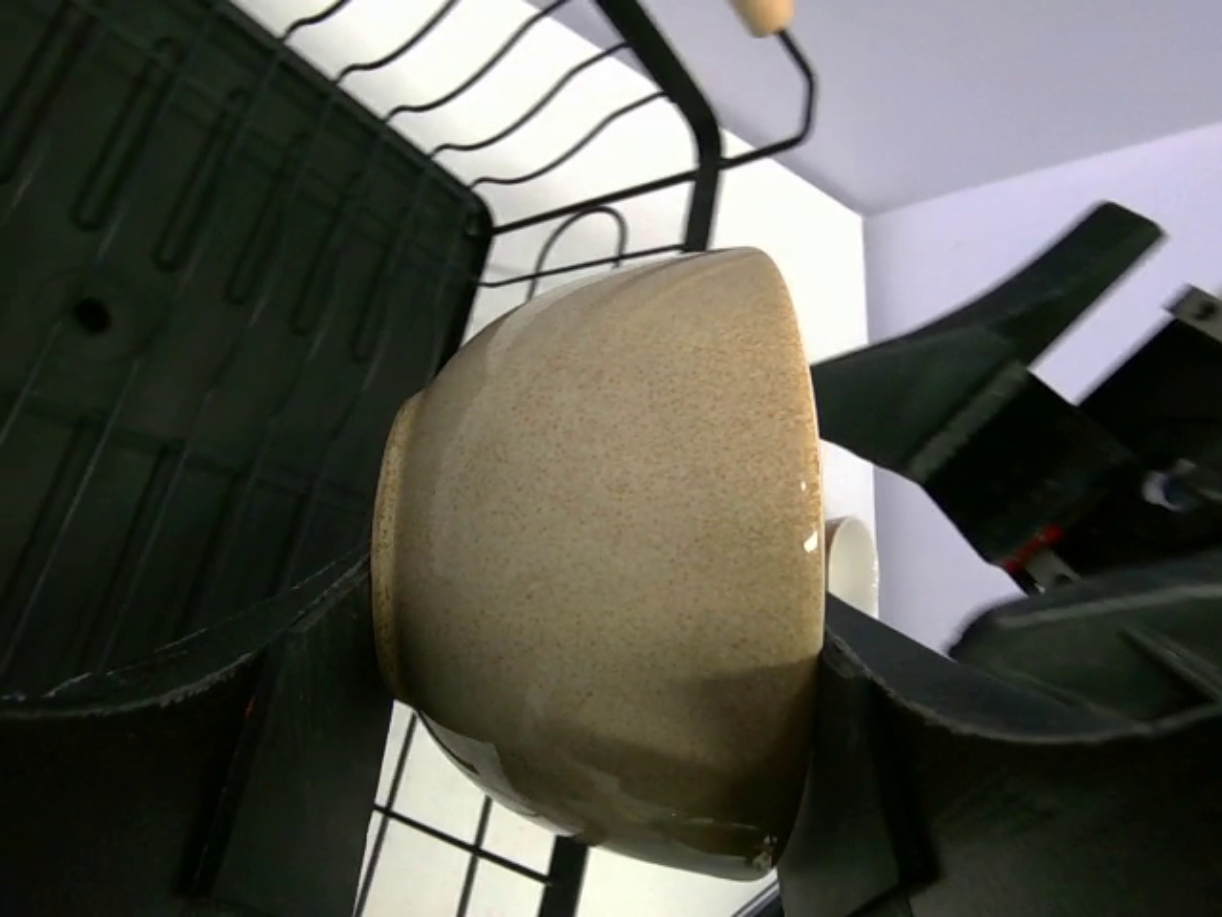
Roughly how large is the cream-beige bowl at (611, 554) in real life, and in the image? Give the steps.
Real size ≈ 8.7 cm
Edges: (598, 276), (598, 845)
Apparent size = 845 - 276 = 569 px
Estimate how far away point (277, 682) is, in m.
0.079
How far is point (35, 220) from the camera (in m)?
0.273
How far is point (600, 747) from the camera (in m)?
0.098
